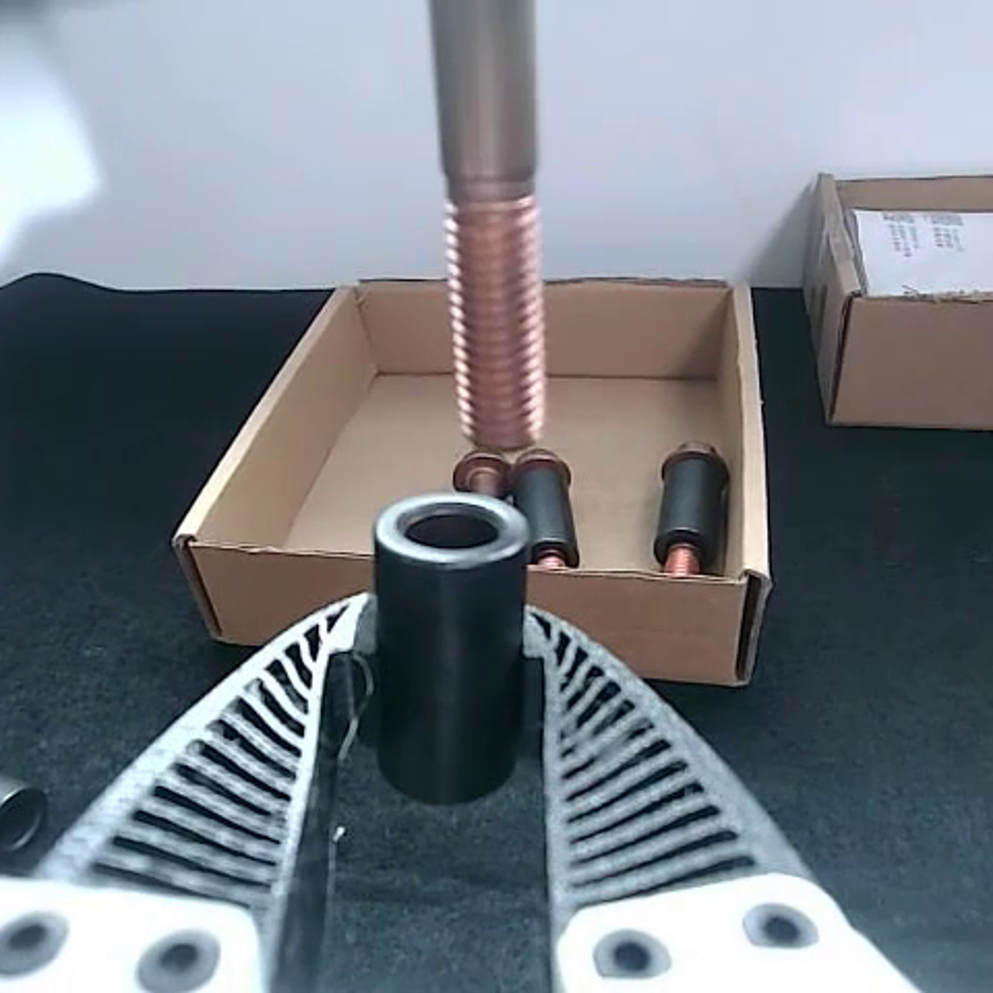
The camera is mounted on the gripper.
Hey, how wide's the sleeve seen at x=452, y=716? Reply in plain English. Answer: The sleeve seen at x=452, y=716 is roughly 0.7 in across.
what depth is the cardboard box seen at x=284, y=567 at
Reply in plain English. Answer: The cardboard box seen at x=284, y=567 sits 9.6 in from the camera.
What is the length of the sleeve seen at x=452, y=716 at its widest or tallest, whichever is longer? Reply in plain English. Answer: Physically, the sleeve seen at x=452, y=716 is about 1.6 in in length.
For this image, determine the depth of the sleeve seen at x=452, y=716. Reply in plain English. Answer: Along the camera's viewing axis, the sleeve seen at x=452, y=716 is 4.6 in out.
